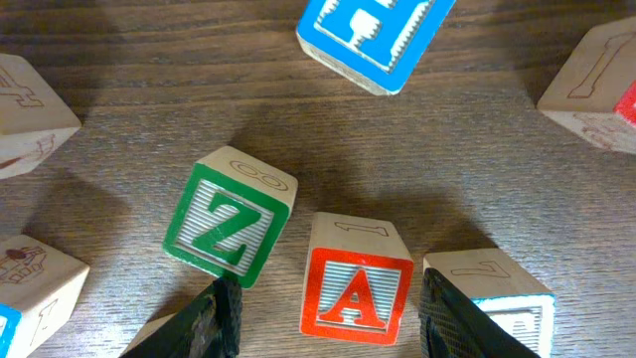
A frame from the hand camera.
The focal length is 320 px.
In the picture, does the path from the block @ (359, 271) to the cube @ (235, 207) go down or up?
Up
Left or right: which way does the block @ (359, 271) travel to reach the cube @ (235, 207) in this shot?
Left
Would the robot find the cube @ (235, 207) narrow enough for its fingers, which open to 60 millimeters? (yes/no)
Yes
